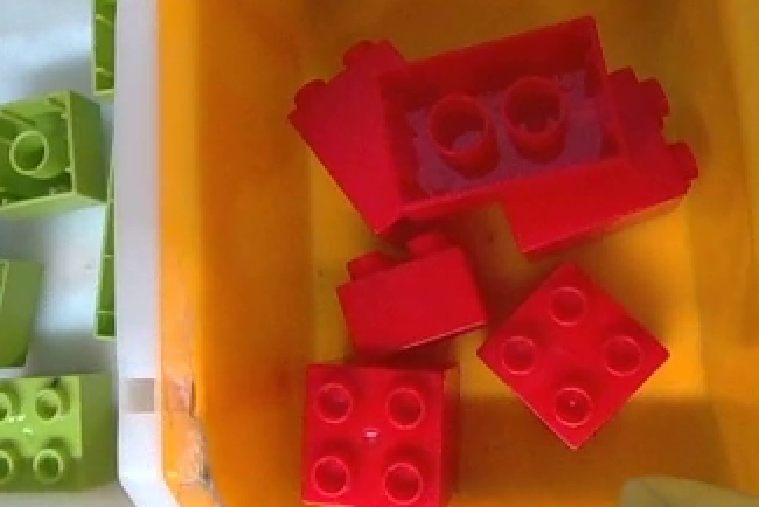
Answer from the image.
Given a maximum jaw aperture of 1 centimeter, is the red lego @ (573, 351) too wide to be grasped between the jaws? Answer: Yes
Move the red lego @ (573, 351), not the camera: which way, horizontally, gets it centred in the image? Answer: left
